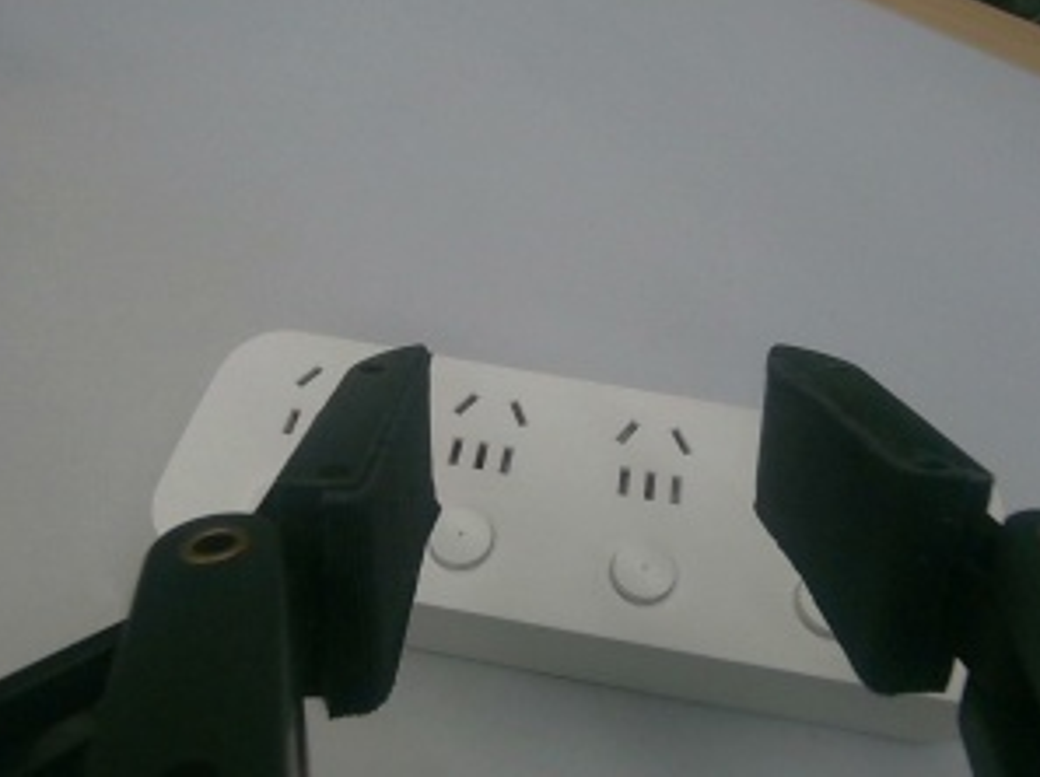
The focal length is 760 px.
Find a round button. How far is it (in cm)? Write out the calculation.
Pixel: (463, 537)
Endpoints: (462, 509), (462, 568)
Size in pixels = 568 - 509 = 59 px
True size ≈ 1.3 cm
Distance = focal length * true size / size in pixels = 760 * 1.3 / 59 = 16.7 cm
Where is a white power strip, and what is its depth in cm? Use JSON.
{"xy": [607, 575], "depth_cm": 17.0}
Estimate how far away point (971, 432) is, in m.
0.24
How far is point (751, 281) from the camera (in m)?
0.27
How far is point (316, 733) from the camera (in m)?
0.18
